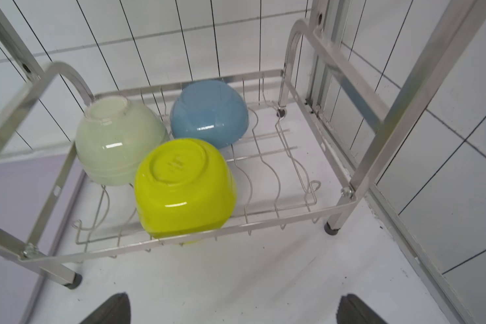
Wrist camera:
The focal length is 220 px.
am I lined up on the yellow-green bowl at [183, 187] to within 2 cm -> No
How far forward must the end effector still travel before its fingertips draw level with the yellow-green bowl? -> 10.8 cm
